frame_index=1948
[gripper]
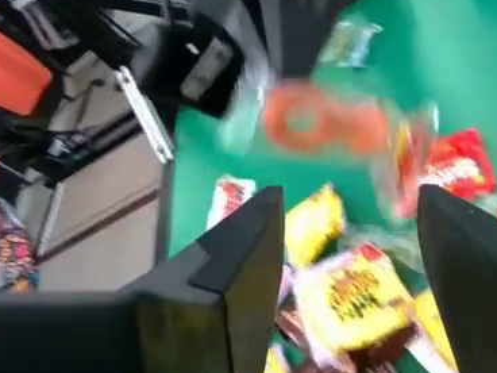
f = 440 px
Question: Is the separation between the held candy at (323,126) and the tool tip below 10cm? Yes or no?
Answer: yes

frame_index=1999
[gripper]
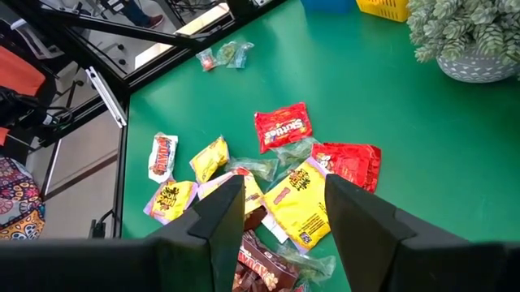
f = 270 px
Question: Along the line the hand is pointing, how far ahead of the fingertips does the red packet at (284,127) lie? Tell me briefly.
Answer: About 28.3cm along the axis.

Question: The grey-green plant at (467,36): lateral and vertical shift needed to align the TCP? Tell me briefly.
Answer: The offset is 19.8cm to the right and 6.8cm up.

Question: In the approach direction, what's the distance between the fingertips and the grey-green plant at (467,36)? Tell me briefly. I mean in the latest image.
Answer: The grey-green plant at (467,36): 19.3cm.

